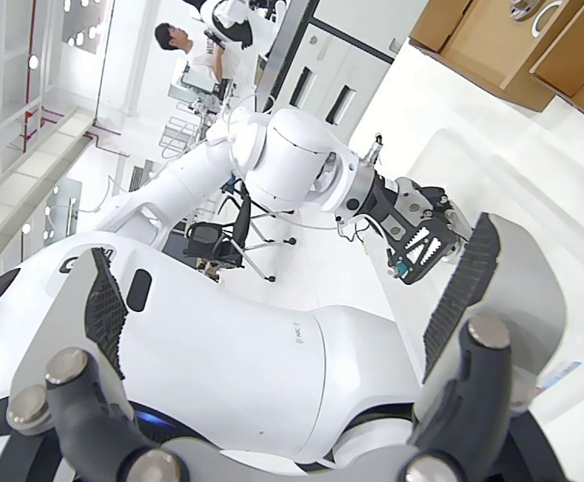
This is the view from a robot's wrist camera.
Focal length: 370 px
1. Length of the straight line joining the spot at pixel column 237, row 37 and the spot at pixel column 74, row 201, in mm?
5088 mm.
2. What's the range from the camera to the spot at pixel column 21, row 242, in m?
5.480 m.
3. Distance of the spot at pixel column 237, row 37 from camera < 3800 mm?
Yes.
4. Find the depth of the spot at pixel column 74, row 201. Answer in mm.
5852 mm.
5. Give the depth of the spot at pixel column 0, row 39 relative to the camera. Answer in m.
4.567 m.
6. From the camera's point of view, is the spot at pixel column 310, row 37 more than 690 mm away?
Yes.
